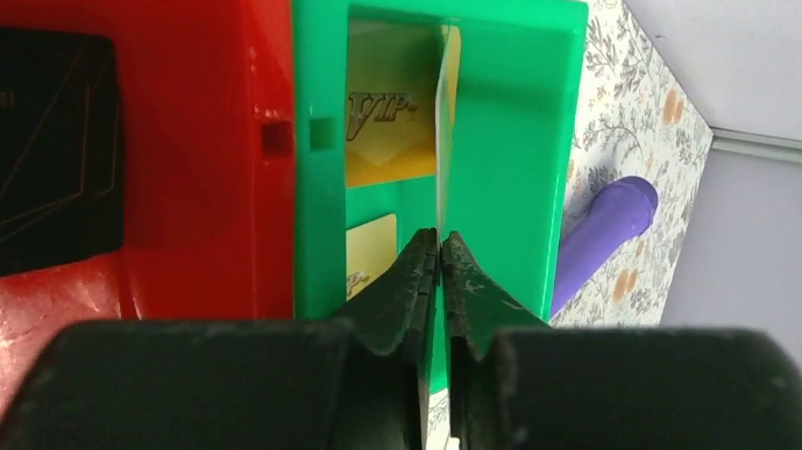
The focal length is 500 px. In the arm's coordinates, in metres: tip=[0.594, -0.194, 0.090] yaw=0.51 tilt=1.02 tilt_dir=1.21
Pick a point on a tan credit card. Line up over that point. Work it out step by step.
Tan credit card: at (371, 237)
Where the gripper would land: (437, 239)
Error right in the image ≈ 0.035 m, ignoring height (the point only appears left of the landing spot because of the viewpoint)
Error up in the image ≈ -0.030 m
Image right, in the arm's axes = (cos(yaw), sin(yaw)) = (cos(0.51), sin(0.51)) = (0.873, 0.488)
Image up, in the arm's axes = (-sin(yaw), cos(yaw)) = (-0.488, 0.873)
Move = error right × image right + error up × image up = 0.035 × (0.873, 0.488) + (-0.030) × (-0.488, 0.873) = (0.045, -0.009) m
New position = tip + move = (0.594, -0.194) + (0.045, -0.009) = (0.639, -0.203) m
Distance to move = √(0.045² + (-0.009)²) = 0.046 m
Already lined up (within 0.02 m)? 0.046 ≥ 0.02, so no
